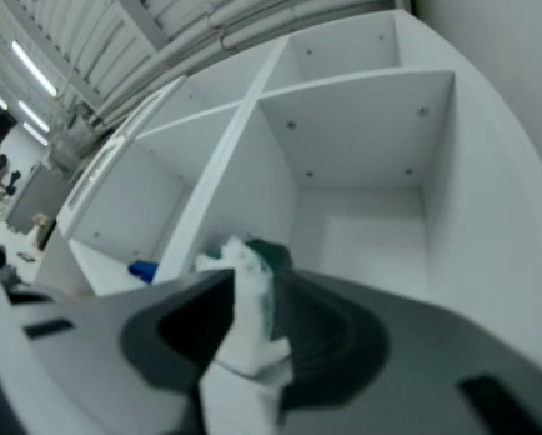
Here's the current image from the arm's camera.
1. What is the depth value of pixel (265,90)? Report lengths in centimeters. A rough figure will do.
25 cm
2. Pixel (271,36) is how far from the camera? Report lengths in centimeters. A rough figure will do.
75 cm
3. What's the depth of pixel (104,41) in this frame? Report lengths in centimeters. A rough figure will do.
103 cm
